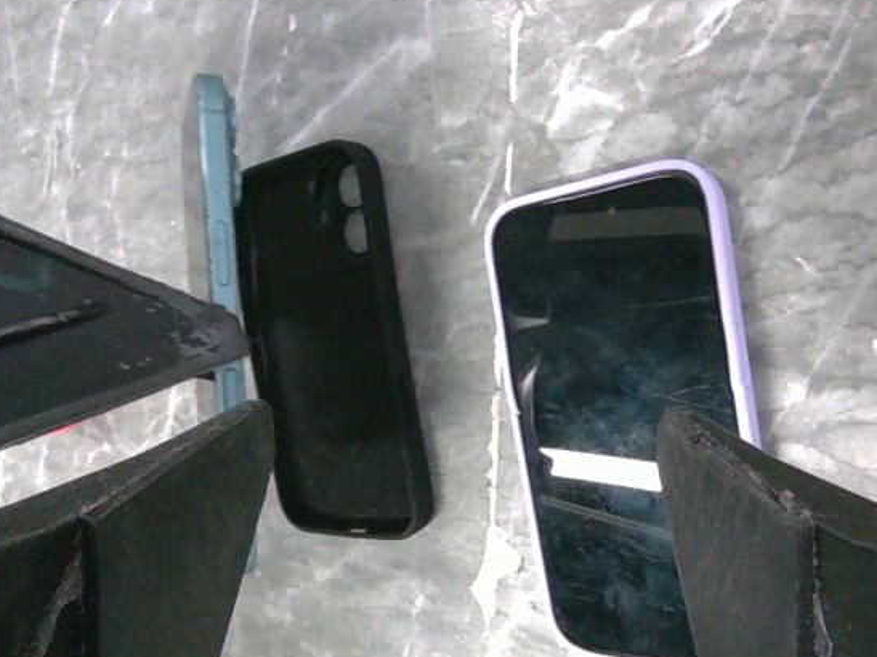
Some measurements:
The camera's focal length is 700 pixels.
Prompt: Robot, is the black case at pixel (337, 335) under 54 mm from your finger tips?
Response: No.

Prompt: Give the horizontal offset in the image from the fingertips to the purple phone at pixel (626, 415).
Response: 4.6 cm right.

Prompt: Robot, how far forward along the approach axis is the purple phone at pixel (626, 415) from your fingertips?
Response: ~3.4 cm.

